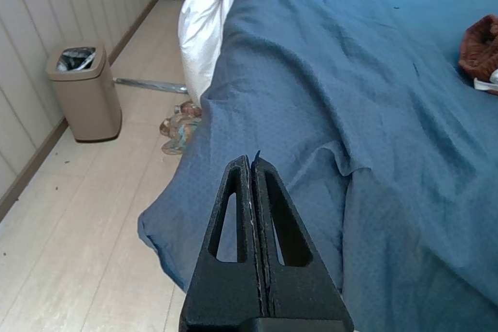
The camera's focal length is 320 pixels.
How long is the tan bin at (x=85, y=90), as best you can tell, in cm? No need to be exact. I make the tan bin at (x=85, y=90) about 33 centimeters.
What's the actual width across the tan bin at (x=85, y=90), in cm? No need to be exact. About 19 centimeters, judging by the image.
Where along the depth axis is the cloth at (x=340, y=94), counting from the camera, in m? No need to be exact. 0.36 meters.
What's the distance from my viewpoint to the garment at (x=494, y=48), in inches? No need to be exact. 16 inches or so.
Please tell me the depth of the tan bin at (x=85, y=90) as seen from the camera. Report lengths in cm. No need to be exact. The camera is 100 centimeters from the tan bin at (x=85, y=90).
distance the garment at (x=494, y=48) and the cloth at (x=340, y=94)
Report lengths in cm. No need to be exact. Close to 24 centimeters.
